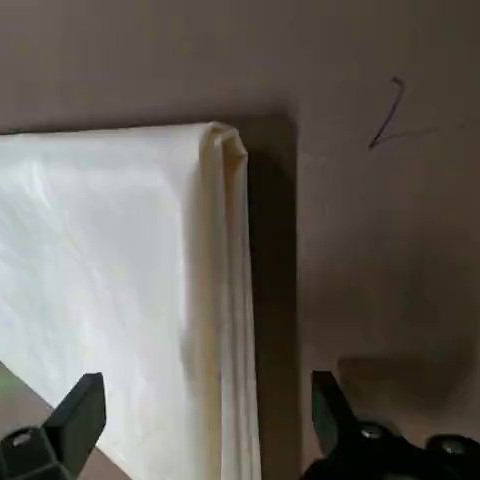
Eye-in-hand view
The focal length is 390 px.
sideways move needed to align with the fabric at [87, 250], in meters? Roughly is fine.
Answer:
0.07 meters to the left
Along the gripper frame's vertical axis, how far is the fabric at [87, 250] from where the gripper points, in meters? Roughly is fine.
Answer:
0.04 meters up
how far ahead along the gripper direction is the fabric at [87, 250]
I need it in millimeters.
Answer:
Around 52 millimeters
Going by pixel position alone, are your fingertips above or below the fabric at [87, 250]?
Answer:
Below
